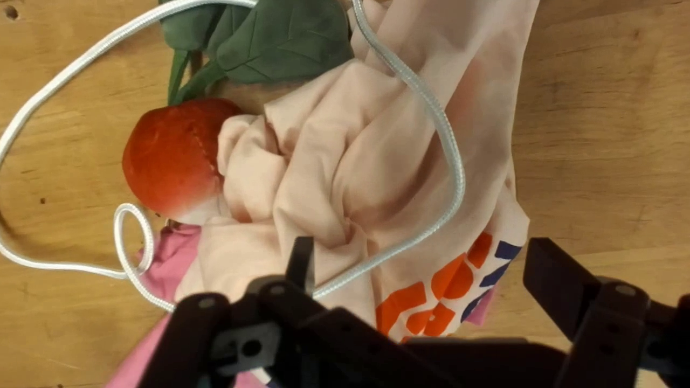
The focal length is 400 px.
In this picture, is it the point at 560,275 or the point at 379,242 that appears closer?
the point at 560,275

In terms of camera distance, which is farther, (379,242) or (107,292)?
(107,292)

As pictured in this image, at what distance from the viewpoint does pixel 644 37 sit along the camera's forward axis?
239 millimetres

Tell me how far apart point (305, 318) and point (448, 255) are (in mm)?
131

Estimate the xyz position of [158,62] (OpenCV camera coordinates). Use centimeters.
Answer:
(-12.9, -9.2, 27.1)

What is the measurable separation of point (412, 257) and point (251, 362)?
0.12 meters

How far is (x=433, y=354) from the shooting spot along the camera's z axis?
0.09 meters

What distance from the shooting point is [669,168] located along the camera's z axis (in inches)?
10.07

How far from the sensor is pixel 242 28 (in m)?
0.23

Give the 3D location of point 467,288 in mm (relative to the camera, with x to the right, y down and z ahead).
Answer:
(69, 53, 226)

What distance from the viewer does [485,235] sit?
220mm

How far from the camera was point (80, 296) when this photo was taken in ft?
1.06

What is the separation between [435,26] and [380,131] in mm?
66

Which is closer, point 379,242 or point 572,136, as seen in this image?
point 379,242

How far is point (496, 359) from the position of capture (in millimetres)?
90

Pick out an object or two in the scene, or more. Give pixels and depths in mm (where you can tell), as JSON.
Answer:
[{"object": "rope", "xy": [456, 165]}, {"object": "crumpled peach shirt", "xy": [372, 172], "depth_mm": 224}]

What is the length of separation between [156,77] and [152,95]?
0.01m

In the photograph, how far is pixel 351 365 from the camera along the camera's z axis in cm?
8.0
